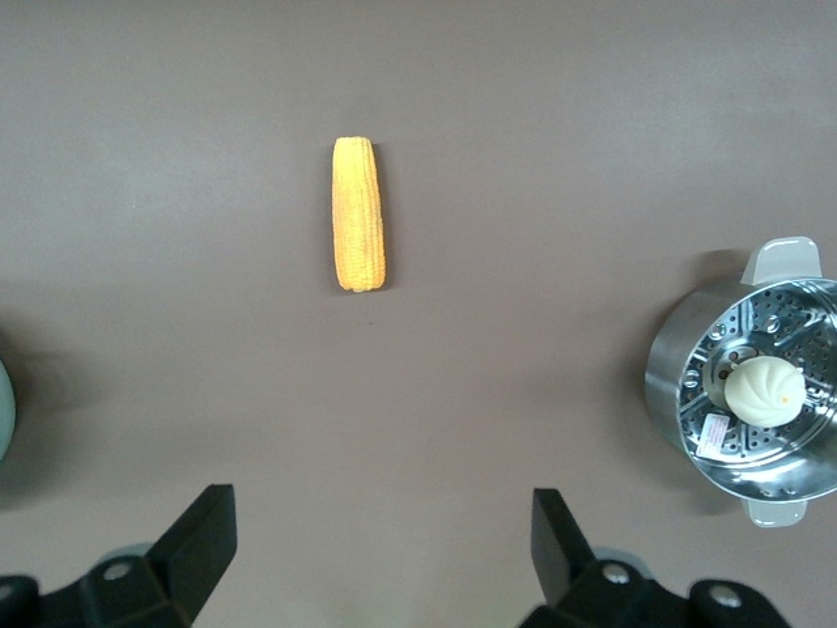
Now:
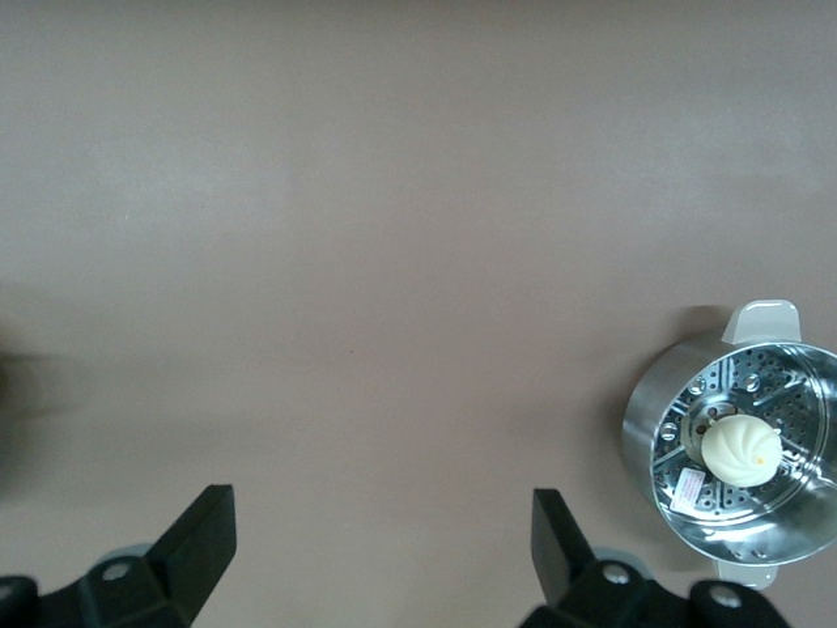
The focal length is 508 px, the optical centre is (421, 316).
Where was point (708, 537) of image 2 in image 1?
[736, 478]
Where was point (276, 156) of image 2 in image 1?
[278, 131]
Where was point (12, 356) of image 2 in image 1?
[33, 355]
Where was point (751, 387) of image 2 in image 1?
[771, 329]
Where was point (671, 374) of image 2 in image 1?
[690, 322]
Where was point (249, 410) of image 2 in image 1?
[272, 389]
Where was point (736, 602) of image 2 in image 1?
on the gripper
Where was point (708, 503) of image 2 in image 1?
[733, 446]
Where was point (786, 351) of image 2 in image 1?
[805, 289]
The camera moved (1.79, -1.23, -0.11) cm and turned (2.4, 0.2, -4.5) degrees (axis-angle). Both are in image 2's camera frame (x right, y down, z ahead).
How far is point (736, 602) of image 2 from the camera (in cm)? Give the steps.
Match in image 1: it moves with the camera, so can't triangulate
Depth ~ 9.3 cm
